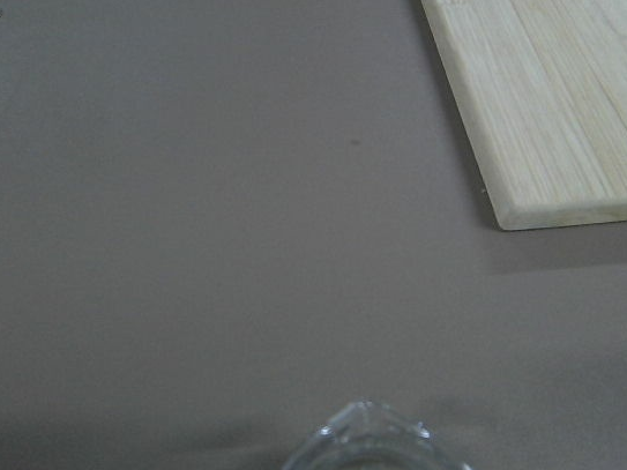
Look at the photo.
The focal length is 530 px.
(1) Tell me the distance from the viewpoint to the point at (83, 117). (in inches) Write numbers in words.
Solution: eleven inches
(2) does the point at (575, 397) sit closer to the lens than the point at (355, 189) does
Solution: yes
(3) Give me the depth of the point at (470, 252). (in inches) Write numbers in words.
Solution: nine inches
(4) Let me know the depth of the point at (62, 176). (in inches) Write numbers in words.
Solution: ten inches
